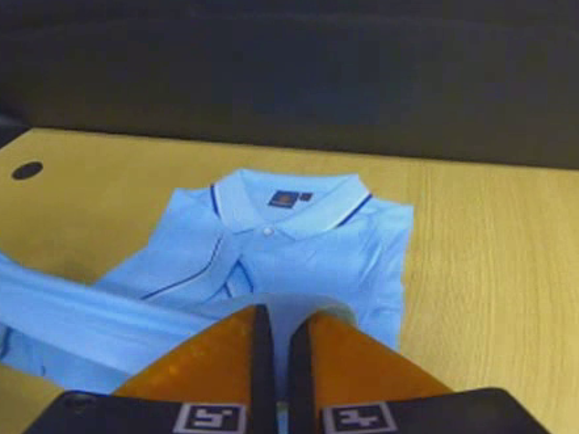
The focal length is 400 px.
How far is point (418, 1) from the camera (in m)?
0.317
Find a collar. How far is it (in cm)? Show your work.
Pixel: (242, 192)
Edge pixels: (212, 200), (359, 208)
Span in pixels = √((359 - 212)² + (208 - 200)²) = 147 px
True span ≈ 17.4 cm
Depth = focal length · true span / span in pixels = 400 · 17.4 / 147 = 47.3 cm
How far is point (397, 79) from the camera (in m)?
0.410
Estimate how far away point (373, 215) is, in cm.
44.1
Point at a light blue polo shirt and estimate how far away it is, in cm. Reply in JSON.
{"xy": [282, 241], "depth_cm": 41.7}
